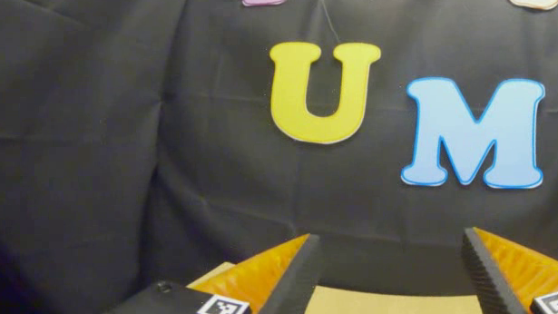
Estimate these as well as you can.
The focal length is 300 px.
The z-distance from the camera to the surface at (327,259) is 32.5 in.
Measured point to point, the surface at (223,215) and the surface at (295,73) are 23.2 in apart.
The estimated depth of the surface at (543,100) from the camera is 19.7 in.
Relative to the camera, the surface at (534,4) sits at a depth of 18.9 in.
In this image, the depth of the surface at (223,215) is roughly 38.6 in.
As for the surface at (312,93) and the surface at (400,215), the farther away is the surface at (312,93).
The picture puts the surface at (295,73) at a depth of 33.0 in.
